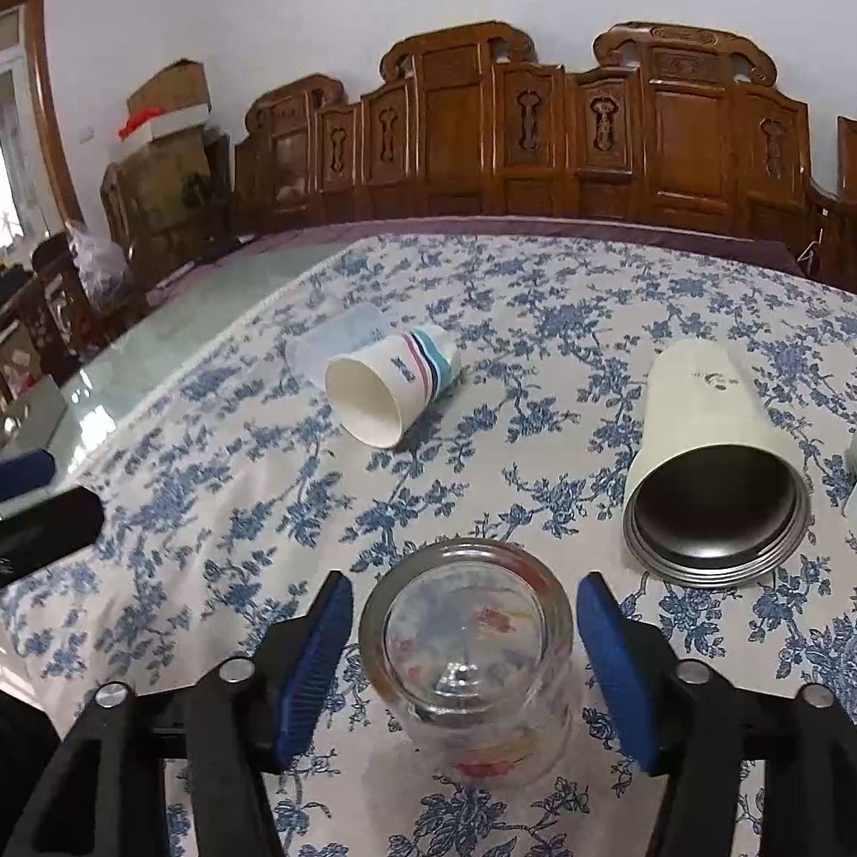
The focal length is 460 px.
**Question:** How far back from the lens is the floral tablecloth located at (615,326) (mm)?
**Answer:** I'd estimate 408 mm.

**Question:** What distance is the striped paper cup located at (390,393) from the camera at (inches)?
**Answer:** Maybe 11.0 in.

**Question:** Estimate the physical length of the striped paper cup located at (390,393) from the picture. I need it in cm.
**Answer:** That's around 10.1 cm.

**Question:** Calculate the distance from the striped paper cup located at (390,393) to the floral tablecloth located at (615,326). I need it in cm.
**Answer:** I get 24.9 cm.

